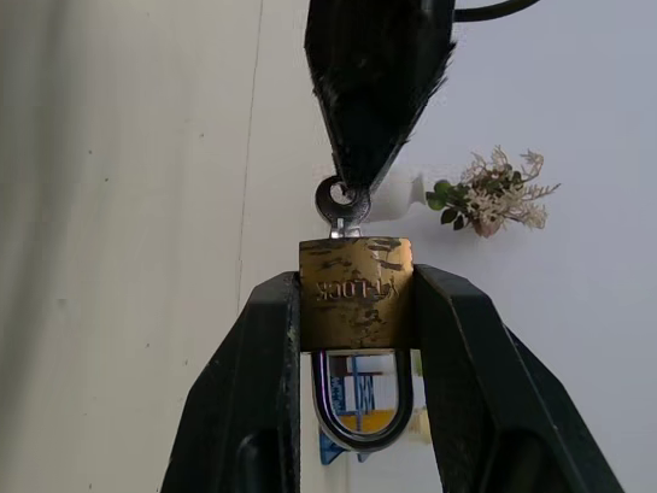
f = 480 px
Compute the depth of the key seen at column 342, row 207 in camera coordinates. about 0.11 meters
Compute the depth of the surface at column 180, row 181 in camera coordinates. about 0.25 meters
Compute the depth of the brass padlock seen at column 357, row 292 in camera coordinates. about 0.10 meters
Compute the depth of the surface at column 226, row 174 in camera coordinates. about 0.31 meters
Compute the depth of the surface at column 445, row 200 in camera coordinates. about 0.60 meters
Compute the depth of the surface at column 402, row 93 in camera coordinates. about 0.09 meters
